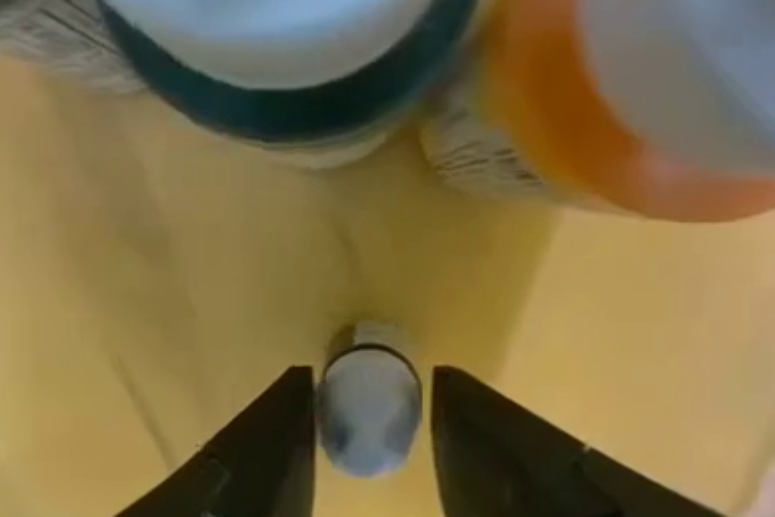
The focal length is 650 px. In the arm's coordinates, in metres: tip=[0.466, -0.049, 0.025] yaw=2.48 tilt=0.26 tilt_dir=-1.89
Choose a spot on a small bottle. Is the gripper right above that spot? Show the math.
Small bottle: pixel (369, 399)
Where the gripper would land: (384, 401)
Error right in the picture: about -0.002 m
Error up in the picture: about 0.003 m
Picture right, in the arm's axes = (cos(yaw), sin(yaw)) = (cos(2.48), sin(2.48)) = (-0.789, 0.614)
Picture up, in the arm's axes = (-sin(yaw), cos(yaw)) = (-0.614, -0.789)
Move = error right * picture right + error up * picture up = -0.002 * (-0.789, 0.614) + 0.003 * (-0.614, -0.789) = (0.000, -0.004) m
Target = tip + move = (0.466, -0.049) + (0.000, -0.004) = (0.466, -0.053) m
Distance to move = sqrt(0.000^2 + (-0.004)^2) = 0.004 m
Lined up (within 0.02 m)? 0.004 < 0.02, so yes
